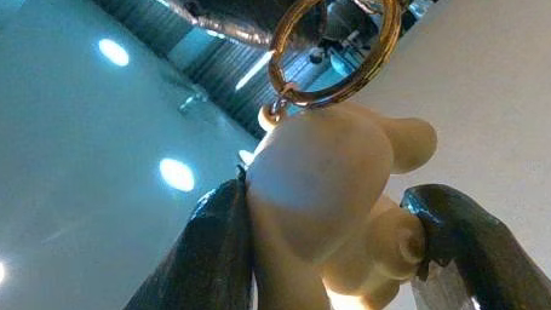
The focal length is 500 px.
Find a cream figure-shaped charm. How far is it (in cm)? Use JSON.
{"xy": [334, 244], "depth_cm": 8.4}
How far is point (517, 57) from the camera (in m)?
0.556
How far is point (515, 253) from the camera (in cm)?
7.4
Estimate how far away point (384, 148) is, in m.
0.090
